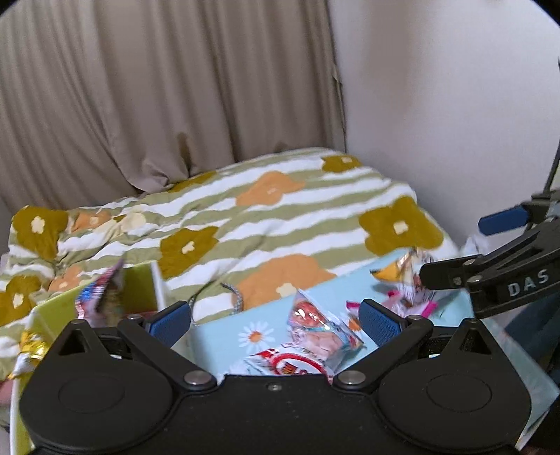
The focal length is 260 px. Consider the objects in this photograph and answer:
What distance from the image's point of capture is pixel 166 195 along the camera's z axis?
42.51 inches

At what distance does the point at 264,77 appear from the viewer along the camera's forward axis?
1122mm

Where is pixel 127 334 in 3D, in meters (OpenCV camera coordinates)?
(-0.053, 0.033, 0.079)

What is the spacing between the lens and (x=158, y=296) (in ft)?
0.88

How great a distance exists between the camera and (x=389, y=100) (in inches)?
36.61

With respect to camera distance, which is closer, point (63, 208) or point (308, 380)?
point (308, 380)

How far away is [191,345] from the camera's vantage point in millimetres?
344

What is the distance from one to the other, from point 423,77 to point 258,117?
0.85 meters

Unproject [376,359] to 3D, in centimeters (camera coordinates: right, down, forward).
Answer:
(3.1, 3.5, 6.8)

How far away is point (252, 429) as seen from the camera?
0.143 ft

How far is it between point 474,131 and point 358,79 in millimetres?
671

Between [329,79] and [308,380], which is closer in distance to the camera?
[308,380]

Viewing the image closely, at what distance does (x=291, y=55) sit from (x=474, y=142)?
96.6 cm

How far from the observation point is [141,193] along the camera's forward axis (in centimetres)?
125.9

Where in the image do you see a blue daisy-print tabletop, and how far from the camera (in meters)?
(224, 329), 0.367 meters

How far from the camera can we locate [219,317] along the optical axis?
594mm

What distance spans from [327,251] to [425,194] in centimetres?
58.3

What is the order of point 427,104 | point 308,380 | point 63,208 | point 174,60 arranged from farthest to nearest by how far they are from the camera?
point 63,208 → point 174,60 → point 427,104 → point 308,380
